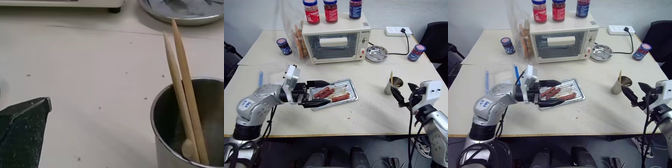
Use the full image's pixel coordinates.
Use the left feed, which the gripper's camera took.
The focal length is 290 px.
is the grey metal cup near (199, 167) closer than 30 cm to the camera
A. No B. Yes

B. Yes

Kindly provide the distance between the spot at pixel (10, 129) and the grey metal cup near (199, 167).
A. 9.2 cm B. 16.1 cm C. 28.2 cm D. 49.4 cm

A. 9.2 cm

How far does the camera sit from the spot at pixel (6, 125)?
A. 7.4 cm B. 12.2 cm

A. 7.4 cm

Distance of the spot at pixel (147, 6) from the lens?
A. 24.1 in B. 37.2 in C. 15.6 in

C. 15.6 in

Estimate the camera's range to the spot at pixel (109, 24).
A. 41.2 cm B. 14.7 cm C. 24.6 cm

A. 41.2 cm

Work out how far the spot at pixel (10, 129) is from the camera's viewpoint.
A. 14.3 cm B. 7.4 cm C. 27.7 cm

B. 7.4 cm

